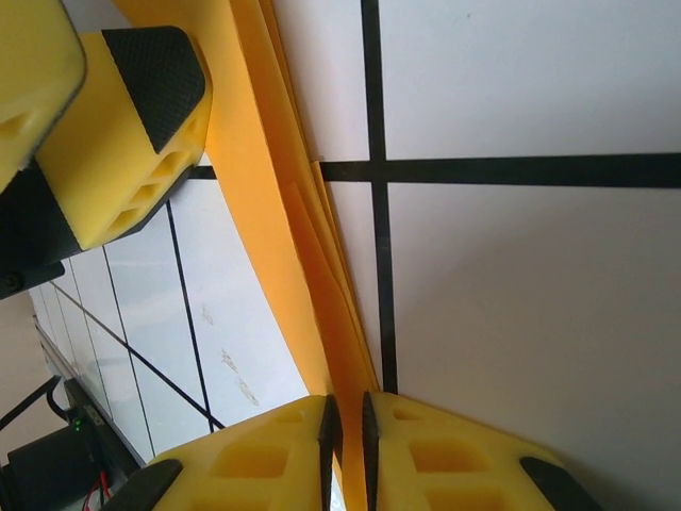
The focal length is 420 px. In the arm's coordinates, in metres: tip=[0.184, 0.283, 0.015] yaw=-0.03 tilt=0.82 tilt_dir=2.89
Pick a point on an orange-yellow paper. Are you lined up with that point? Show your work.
Orange-yellow paper: pixel (272, 188)
Going straight down, the gripper lands at: (349, 415)
Gap right in the picture ≈ -0.018 m
Gap up in the picture ≈ 0.048 m
Picture right, in the arm's axes = (cos(yaw), sin(yaw)) = (cos(-0.03), sin(-0.03)) = (1.000, -0.030)
Picture up, in the arm's axes = (-sin(yaw), cos(yaw)) = (0.030, 1.000)
Move = gap right × picture right + gap up × picture up = -0.018 × (1.000, -0.030) + 0.048 × (0.030, 1.000) = (-0.017, 0.049) m
New position = tip + move = (0.184, 0.283) + (-0.017, 0.049) = (0.167, 0.332) m
Length of the move = √((-0.017)² + 0.049²) = 0.052 m
Lined up (within 0.02 m)? 0.052 ≥ 0.02, so no
